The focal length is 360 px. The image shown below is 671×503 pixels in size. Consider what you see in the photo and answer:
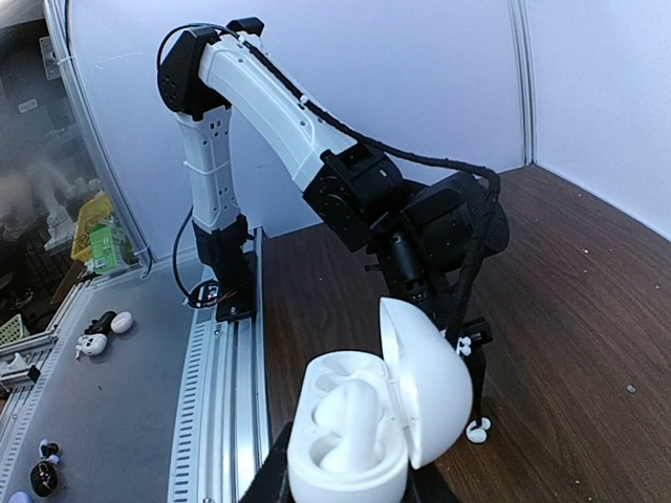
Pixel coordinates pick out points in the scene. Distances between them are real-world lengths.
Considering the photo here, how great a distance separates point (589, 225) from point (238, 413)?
645mm

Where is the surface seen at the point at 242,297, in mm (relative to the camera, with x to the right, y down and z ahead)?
(-163, 80, 576)

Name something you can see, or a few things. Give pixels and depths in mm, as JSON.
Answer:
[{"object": "open charging case", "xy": [362, 419], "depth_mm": 63}]

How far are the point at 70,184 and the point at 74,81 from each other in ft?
2.16

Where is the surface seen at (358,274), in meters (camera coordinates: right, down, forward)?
(0.029, 0.040, 0.583)

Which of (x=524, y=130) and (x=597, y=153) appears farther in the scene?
(x=524, y=130)

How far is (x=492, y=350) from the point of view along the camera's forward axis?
15.33 inches

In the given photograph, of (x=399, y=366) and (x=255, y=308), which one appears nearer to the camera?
(x=399, y=366)

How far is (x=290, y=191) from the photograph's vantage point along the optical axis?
31.06 inches

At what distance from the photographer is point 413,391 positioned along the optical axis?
0.224 feet

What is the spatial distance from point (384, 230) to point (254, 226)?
1.859 ft

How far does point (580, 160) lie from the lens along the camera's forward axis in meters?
0.67

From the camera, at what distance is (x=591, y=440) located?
0.25 meters

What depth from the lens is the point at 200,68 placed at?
1.036ft

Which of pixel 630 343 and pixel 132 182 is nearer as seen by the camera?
pixel 630 343

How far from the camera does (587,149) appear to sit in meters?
0.63

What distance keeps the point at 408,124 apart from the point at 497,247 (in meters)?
0.58

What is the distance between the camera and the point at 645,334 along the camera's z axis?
325 mm
